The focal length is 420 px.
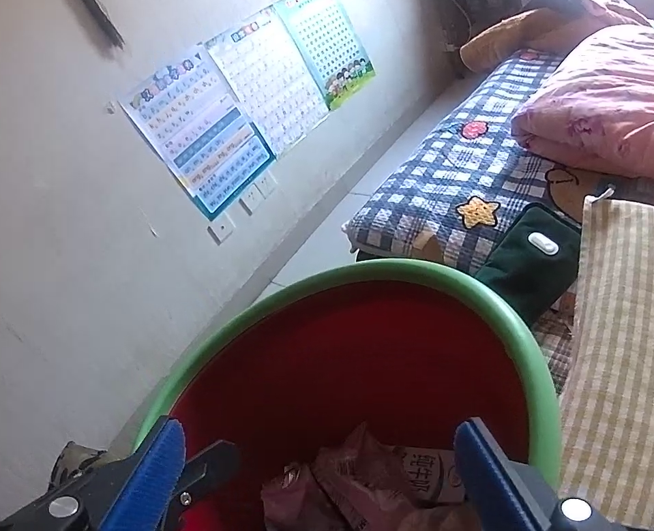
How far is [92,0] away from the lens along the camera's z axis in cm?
98.8

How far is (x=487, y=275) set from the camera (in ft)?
2.294

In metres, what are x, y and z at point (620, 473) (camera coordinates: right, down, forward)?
(0.147, 0.097, 0.151)

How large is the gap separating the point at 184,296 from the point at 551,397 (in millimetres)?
1473

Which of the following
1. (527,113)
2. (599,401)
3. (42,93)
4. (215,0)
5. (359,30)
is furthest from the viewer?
(359,30)

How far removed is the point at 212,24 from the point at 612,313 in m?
1.562

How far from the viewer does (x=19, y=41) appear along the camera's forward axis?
2.877 feet

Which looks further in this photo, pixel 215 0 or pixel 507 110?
pixel 215 0

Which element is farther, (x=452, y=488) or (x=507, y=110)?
(x=507, y=110)

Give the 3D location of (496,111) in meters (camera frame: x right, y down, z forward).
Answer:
(0.471, -0.444, 1.060)

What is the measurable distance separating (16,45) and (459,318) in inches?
54.91

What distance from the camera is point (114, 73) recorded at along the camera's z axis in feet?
3.716

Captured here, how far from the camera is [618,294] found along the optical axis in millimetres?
218

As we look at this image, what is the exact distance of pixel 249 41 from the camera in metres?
1.452

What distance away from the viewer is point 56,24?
945 mm

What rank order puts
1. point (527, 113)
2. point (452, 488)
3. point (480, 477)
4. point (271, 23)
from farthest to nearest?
point (271, 23) > point (527, 113) > point (452, 488) > point (480, 477)

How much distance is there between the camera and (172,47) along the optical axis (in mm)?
1248

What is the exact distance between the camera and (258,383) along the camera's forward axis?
0.297 m

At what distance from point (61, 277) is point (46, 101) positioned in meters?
0.565

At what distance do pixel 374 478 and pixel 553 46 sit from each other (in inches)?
59.63

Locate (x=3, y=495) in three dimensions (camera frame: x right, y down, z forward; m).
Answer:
(-1.189, 0.791, 1.009)

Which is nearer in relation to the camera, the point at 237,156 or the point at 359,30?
the point at 237,156

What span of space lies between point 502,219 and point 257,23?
4.175 ft
